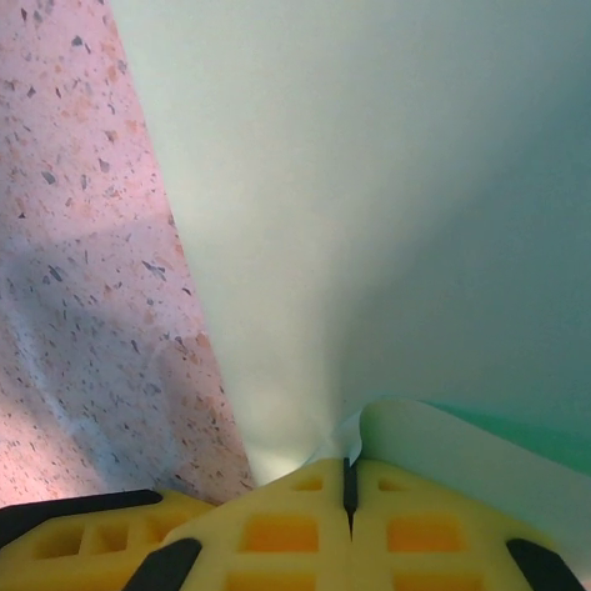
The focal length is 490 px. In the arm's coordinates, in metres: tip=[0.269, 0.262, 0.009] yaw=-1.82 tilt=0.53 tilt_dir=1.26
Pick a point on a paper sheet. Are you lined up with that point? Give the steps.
Paper sheet: at (464, 206)
Spot straight below the gripper: (356, 481)
Gap right in the picture ≈ 0.017 m
Gap up in the picture ≈ 0.056 m
Picture right, in the arm's axes = (cos(yaw), sin(yaw)) = (cos(-1.82), sin(-1.82)) = (-0.247, -0.969)
Picture up, in the arm's axes = (-sin(yaw), cos(yaw)) = (0.969, -0.247)
Move = gap right · picture right + gap up · picture up = 0.017 · (-0.247, -0.969) + 0.056 · (0.969, -0.247) = (0.050, -0.030) m
Target = tip + move = (0.269, 0.262) + (0.050, -0.030) = (0.319, 0.232) m
Distance to move = √(0.050² + (-0.030)²) = 0.058 m
Lined up (within 0.02 m)? 0.058 ≥ 0.02, so no
